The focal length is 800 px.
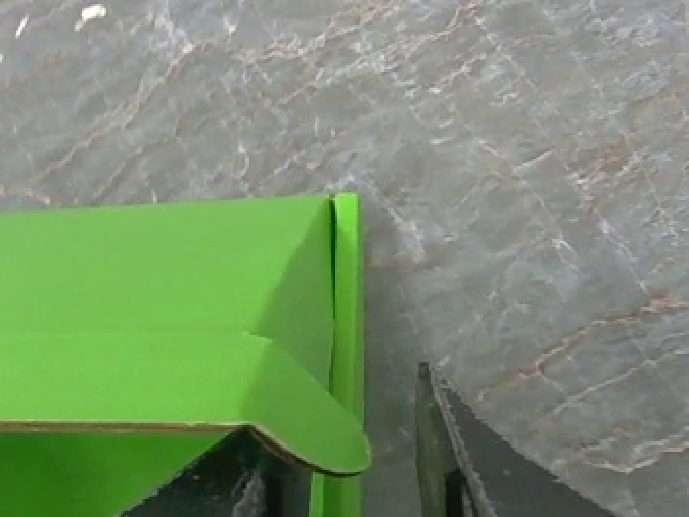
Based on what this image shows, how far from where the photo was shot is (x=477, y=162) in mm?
215

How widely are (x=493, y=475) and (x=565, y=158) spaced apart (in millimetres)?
137

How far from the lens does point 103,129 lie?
23.7cm

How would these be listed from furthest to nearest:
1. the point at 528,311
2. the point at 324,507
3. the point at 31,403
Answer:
the point at 528,311 > the point at 324,507 > the point at 31,403

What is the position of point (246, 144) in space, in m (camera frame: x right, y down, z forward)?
(-0.027, -0.032, 0.228)

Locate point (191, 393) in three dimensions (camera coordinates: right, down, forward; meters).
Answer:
(-0.019, 0.017, 0.098)

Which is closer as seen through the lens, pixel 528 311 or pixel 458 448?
pixel 458 448

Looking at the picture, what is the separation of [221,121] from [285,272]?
0.103 meters

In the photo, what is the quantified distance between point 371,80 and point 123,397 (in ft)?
0.501

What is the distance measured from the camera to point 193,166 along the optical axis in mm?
227

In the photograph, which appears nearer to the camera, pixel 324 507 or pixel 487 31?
pixel 324 507

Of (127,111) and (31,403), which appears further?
(127,111)

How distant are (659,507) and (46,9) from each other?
230 millimetres

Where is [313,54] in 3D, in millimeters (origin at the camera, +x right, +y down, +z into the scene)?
(-9, -60, 238)

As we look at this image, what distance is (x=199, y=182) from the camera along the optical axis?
22.4 cm

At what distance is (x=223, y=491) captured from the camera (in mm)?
89

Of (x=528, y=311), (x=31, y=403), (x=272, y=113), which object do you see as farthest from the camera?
(x=272, y=113)

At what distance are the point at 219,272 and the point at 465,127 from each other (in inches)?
4.08

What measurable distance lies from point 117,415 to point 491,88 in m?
0.159

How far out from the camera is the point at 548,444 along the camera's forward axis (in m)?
0.182

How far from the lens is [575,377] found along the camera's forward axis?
0.614ft

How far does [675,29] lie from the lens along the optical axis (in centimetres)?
22.3

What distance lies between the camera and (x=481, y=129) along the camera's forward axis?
0.219 metres
